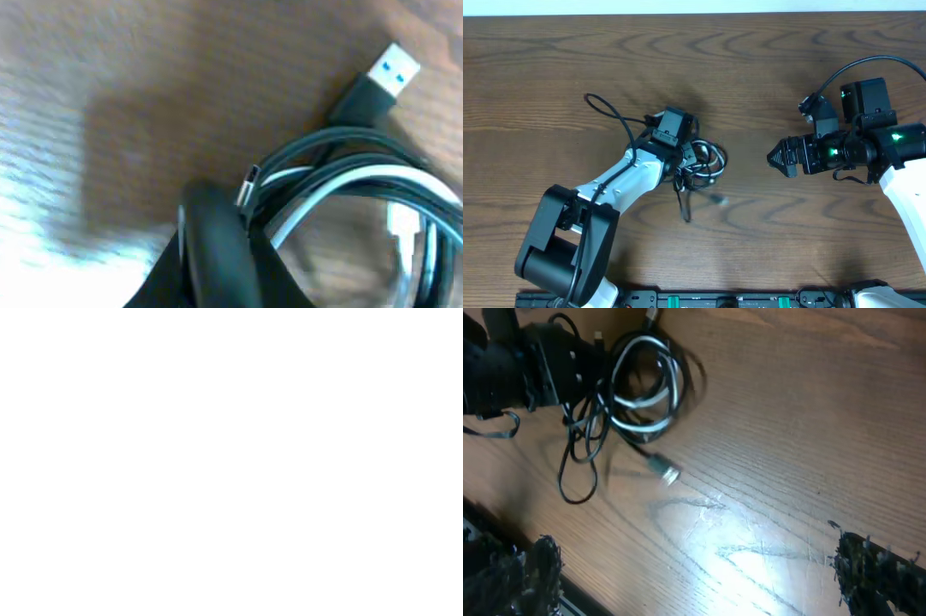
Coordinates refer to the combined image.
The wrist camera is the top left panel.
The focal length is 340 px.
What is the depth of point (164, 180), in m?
0.103
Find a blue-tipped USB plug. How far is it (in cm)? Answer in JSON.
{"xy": [394, 71], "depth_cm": 11.6}
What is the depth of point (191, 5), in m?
0.099
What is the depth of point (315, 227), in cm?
11.6
